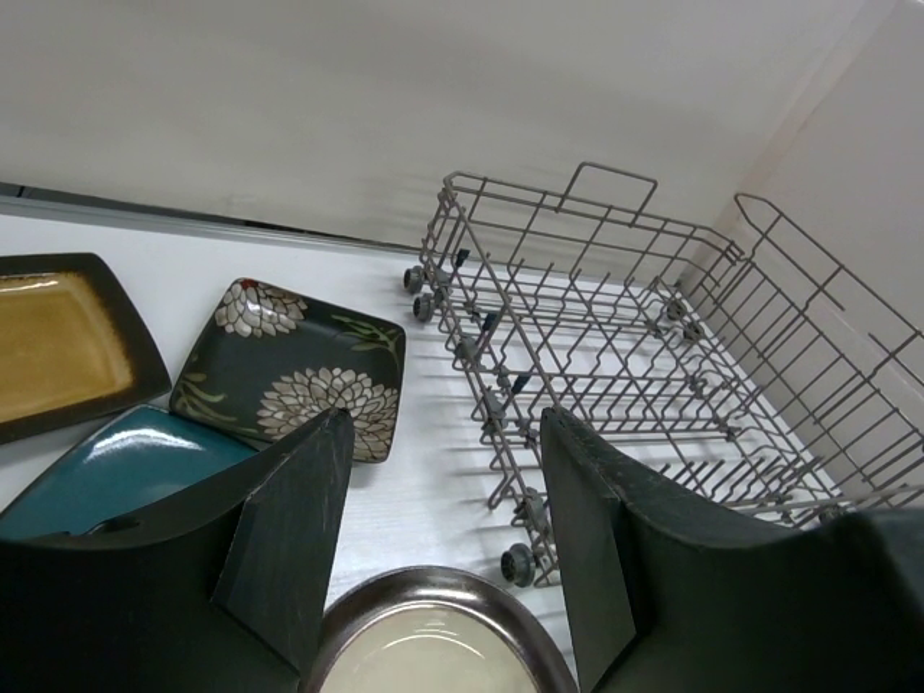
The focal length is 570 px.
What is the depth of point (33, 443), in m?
0.42
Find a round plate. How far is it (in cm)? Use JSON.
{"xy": [433, 643], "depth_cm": 42.7}
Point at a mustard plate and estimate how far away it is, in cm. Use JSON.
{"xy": [58, 347], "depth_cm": 46.8}
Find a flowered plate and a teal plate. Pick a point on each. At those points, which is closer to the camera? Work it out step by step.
Flowered plate: pixel (296, 370), depth ≈ 54.7 cm
Teal plate: pixel (124, 471), depth ≈ 40.2 cm
Depths: 40.2 < 54.7
Closer to the camera: teal plate
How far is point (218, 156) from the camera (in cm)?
63.7
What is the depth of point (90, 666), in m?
0.05
